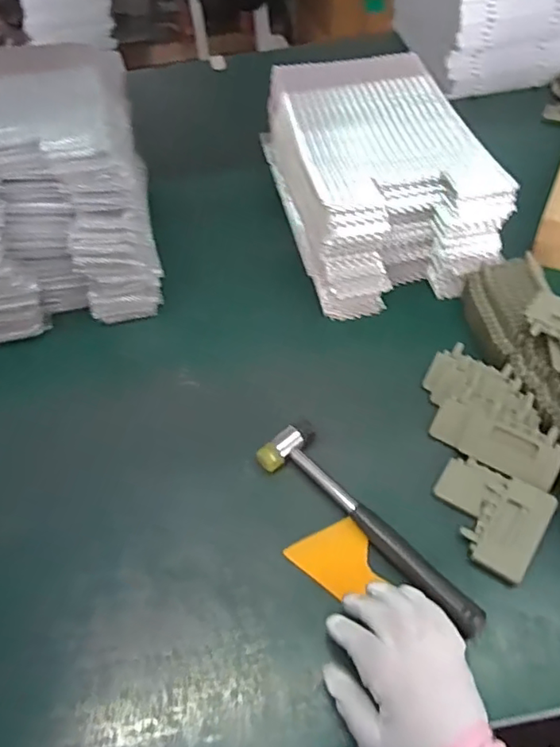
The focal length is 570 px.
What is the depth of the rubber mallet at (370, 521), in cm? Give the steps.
Edges: (272, 438), (485, 616)
Real span: about 24.8 cm
Apparent span = sqrt((485 - 272)^2 + (616 - 438)^2) = 278 px
Depth = focal length * real span / apparent span = 570 * 24.8 / 278 = 50.8 cm
